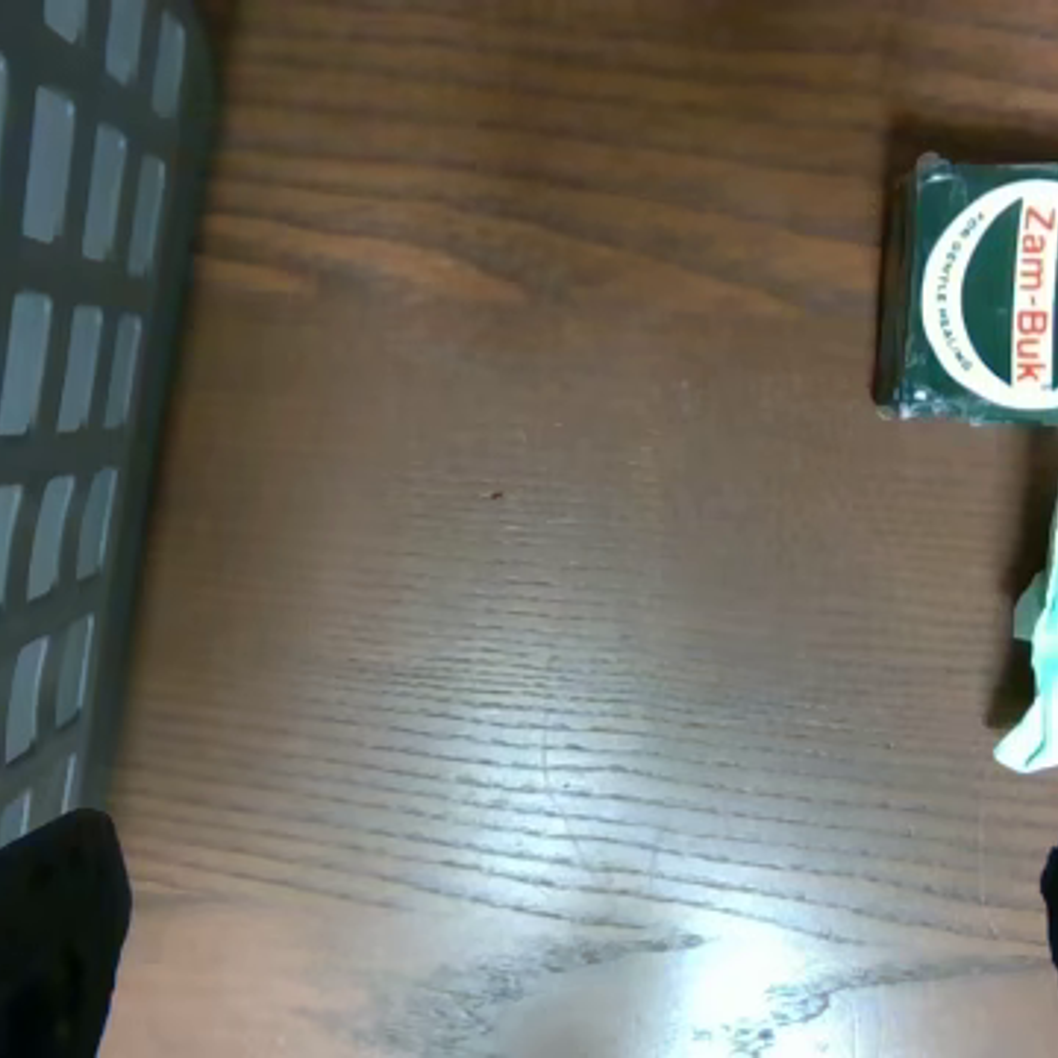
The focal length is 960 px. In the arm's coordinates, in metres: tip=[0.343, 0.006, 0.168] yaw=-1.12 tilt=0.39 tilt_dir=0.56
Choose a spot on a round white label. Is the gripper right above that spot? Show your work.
Round white label: pixel (1027, 289)
Where the gripper would land: (599, 606)
Offset right in the image ≈ 0.104 m
Offset up in the image ≈ 0.084 m
Image right, in the arm's axes = (cos(yaw), sin(yaw)) = (cos(-1.12), sin(-1.12)) = (0.436, -0.900)
Image up, in the arm's axes = (-sin(yaw), cos(yaw)) = (0.900, 0.436)
Move = offset right * image right + offset up * image up = 0.104 * (0.436, -0.900) + 0.084 * (0.900, 0.436) = (0.121, -0.057) m
Target = tip + move = (0.343, 0.006) + (0.121, -0.057) = (0.464, -0.051) m
Distance to move = sqrt(0.121^2 + (-0.057)^2) = 0.134 m
Lined up (within 0.02 m)? 0.134 >= 0.02, so no
